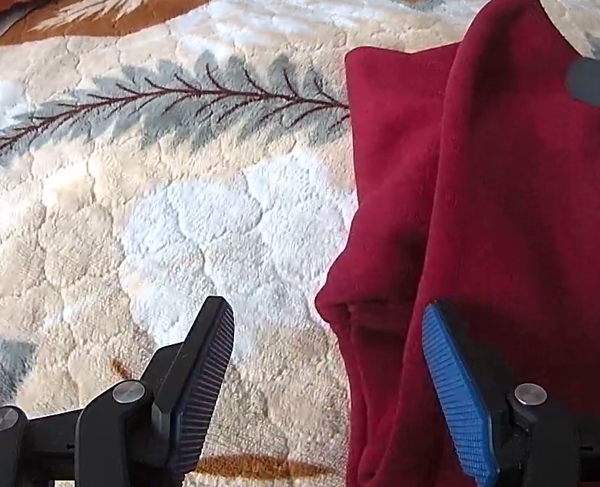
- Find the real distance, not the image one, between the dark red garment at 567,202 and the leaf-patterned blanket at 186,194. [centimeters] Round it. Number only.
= 16
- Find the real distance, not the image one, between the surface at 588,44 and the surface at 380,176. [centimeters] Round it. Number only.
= 26
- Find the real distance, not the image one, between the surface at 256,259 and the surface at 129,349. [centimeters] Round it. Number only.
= 6
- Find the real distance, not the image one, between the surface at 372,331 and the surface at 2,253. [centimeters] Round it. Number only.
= 16
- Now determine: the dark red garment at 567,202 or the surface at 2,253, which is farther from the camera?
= surface at 2,253
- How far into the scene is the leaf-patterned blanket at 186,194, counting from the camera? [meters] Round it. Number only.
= 0.19
